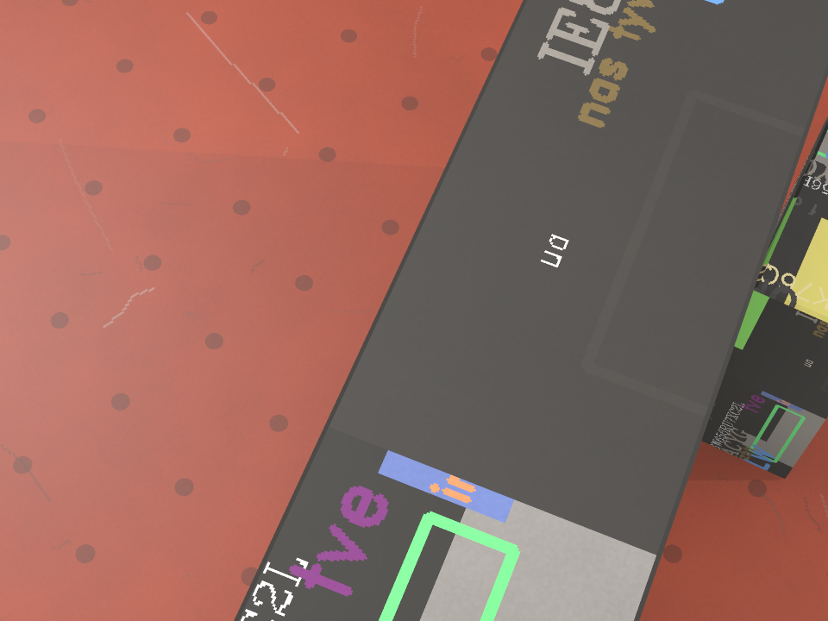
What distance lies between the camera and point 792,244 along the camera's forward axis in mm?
360

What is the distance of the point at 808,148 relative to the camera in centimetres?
47.0

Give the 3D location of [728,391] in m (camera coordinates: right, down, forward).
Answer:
(0.077, 0.020, 0.397)

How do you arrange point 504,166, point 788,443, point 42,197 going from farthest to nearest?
point 42,197 > point 788,443 > point 504,166

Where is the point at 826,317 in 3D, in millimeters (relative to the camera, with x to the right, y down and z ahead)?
(89, 2, 352)

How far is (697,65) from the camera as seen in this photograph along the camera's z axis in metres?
0.287

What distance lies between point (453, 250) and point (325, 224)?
0.187 m

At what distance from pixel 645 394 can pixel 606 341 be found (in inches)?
0.42

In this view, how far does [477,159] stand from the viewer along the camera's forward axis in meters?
0.276

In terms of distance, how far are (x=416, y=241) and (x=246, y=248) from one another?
185 millimetres

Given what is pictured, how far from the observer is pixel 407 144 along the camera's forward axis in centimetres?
46.5

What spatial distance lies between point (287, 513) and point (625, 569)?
52 mm

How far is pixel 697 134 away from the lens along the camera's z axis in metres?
0.280

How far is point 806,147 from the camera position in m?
0.470

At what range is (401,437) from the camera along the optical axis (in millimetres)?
252

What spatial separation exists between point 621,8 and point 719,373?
0.073 metres

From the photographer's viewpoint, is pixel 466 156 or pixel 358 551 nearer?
pixel 358 551

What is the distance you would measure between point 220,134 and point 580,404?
9.15 inches

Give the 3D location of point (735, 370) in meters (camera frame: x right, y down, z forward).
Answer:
(0.077, 0.014, 0.388)

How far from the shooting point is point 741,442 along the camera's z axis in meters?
0.416

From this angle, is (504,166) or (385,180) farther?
(385,180)

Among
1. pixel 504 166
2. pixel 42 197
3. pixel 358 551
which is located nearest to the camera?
pixel 358 551
